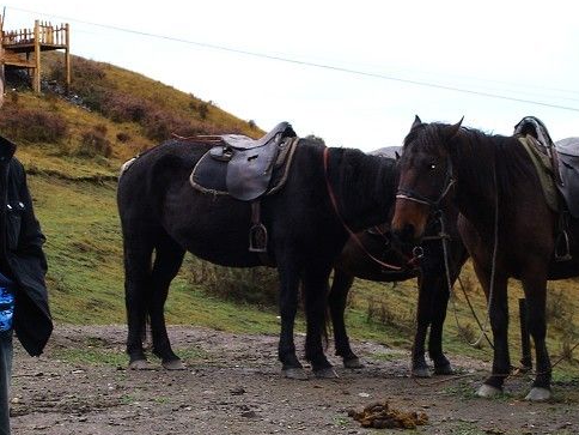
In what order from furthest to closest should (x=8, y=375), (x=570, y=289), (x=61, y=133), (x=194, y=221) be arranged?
(x=61, y=133), (x=570, y=289), (x=194, y=221), (x=8, y=375)

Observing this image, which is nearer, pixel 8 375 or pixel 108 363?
pixel 8 375

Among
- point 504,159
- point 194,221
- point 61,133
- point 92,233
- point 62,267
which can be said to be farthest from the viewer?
point 61,133

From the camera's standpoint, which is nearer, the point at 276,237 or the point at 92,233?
the point at 276,237

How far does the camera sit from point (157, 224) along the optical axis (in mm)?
10009

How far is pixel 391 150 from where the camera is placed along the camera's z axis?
32.9 ft

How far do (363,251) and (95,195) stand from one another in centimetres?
1375

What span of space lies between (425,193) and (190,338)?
17.2 feet

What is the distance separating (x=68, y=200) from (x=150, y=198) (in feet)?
39.4

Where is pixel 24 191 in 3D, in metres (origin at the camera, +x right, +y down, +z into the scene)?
(-1.12, -0.11, 4.32)

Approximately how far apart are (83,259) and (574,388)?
988cm

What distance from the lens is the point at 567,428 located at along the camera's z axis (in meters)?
6.95

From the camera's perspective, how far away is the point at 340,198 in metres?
9.16

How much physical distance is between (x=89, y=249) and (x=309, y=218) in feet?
29.9

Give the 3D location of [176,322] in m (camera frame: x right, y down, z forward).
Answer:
(-1.55, 1.44, 13.99)

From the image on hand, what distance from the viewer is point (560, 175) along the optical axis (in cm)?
827

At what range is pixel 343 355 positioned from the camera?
10.6 metres

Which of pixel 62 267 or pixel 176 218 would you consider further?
pixel 62 267

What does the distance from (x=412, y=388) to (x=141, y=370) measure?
2.47 metres

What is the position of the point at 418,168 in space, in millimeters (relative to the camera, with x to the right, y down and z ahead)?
(936, -357, 7554)

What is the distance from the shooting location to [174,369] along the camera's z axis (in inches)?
377

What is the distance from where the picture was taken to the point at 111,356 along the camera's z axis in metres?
10.4

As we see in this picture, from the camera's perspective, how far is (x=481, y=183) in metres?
7.89
